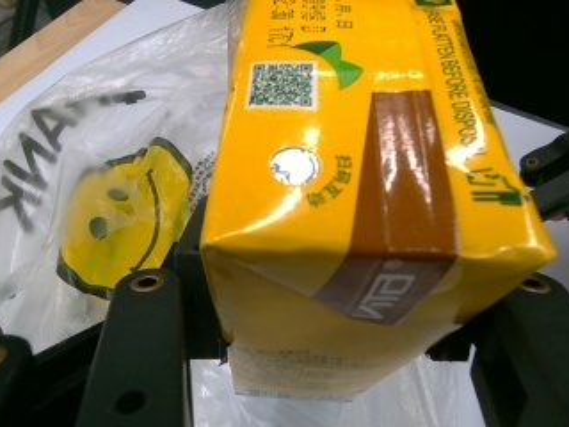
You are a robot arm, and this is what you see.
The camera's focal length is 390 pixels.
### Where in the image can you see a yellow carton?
(360,187)

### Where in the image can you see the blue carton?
not found

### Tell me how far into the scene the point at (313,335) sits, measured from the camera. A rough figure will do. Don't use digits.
eight centimetres

